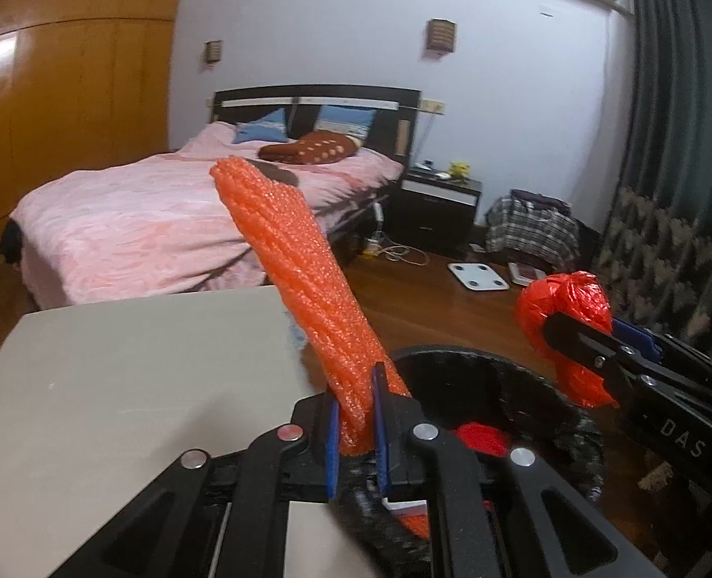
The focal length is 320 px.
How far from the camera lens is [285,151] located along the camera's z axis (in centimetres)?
156.2

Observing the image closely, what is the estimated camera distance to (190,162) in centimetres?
158.6

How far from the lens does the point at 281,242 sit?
113 mm

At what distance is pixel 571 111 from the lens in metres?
1.48

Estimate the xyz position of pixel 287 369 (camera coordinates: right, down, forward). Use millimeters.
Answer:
(-89, 104, 393)

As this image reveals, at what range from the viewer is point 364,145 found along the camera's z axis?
201.7 cm

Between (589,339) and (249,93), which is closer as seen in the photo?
(589,339)

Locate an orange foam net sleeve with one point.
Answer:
[294,280]

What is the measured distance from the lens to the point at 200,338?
16.33 inches

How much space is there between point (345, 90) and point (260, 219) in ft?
7.75

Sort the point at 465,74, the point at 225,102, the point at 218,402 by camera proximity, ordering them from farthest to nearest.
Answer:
the point at 225,102 → the point at 465,74 → the point at 218,402

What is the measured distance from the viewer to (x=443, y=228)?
6.110ft

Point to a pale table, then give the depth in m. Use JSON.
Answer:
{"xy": [125, 377], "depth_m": 0.325}

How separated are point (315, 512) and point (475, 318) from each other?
4.302ft

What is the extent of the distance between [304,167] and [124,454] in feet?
4.73

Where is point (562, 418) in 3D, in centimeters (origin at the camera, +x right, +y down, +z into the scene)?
(28.2, 17.7, 33.6)

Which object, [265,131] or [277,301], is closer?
[277,301]

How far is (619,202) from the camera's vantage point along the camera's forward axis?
135.5 cm

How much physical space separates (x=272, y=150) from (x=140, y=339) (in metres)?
1.49
